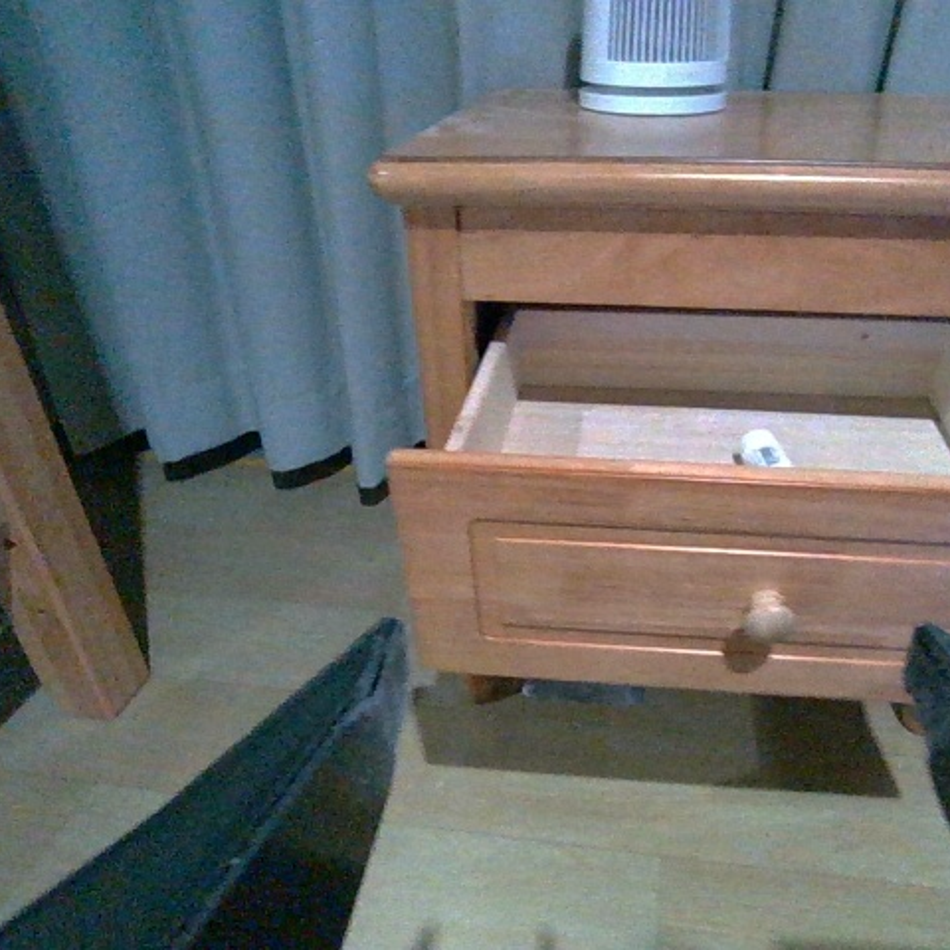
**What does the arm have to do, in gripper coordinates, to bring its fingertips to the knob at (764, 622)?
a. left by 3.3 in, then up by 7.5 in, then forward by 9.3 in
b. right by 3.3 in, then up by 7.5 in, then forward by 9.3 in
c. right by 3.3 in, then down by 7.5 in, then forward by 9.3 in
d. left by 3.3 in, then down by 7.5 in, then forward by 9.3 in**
c. right by 3.3 in, then down by 7.5 in, then forward by 9.3 in

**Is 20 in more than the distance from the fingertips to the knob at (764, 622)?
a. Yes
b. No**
a. Yes

